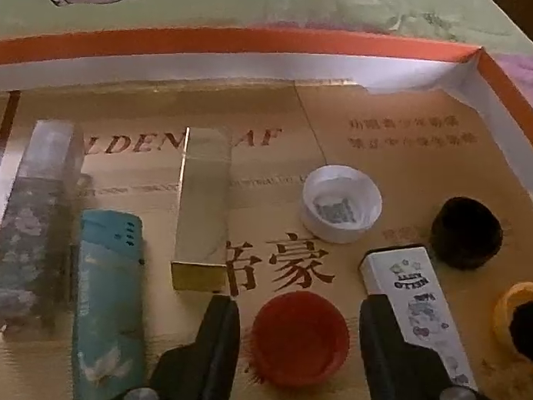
the red cap broader than 0.02 m
[a] Yes
[b] No
[a]
